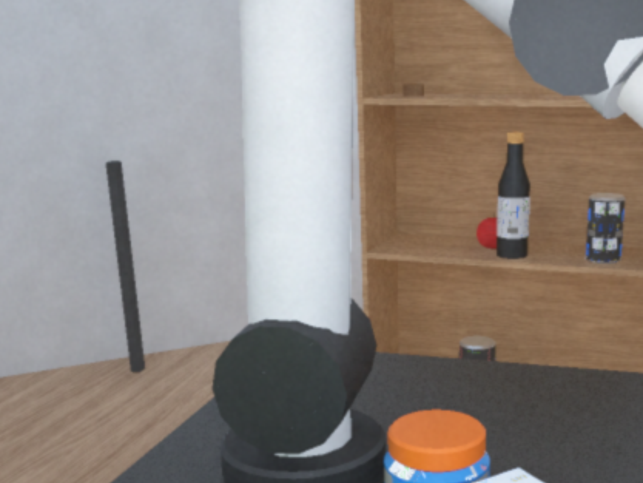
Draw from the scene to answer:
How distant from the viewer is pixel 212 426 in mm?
843

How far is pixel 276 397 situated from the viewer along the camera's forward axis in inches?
26.12

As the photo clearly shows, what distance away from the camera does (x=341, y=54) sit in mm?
636

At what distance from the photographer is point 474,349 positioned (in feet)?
5.381

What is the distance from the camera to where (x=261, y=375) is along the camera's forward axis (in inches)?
26.09

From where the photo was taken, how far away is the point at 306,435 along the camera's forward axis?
0.664 metres
